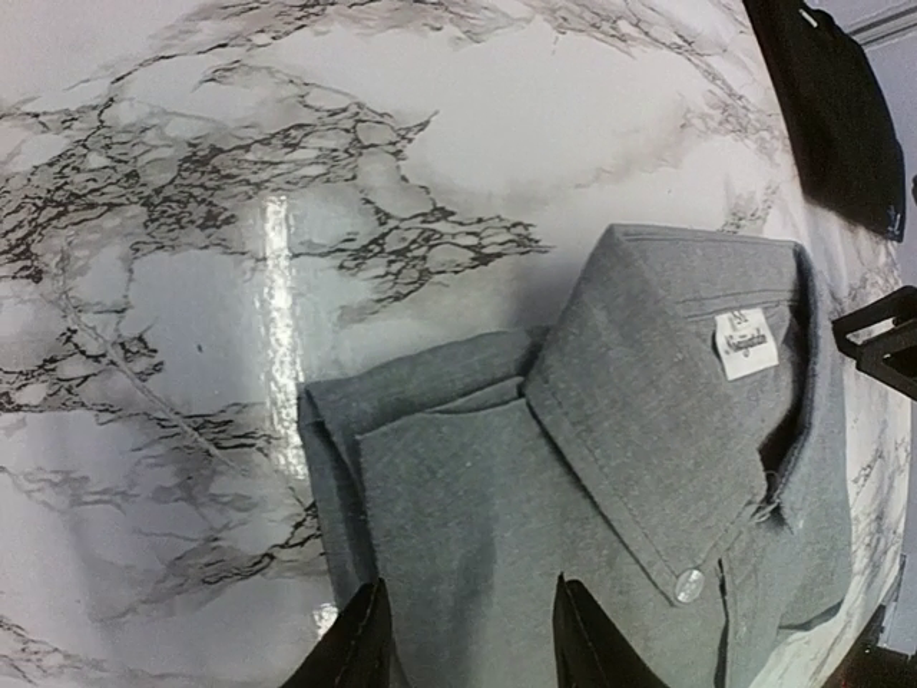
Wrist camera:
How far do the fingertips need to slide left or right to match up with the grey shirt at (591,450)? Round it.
0.03 m to the right
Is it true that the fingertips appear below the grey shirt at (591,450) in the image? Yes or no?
yes
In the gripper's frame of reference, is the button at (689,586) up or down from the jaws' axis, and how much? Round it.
0.04 m down
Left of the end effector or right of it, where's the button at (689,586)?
right
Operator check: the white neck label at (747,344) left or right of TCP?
right
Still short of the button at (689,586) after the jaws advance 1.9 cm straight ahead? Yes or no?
yes
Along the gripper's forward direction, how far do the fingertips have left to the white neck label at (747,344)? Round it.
0.08 m
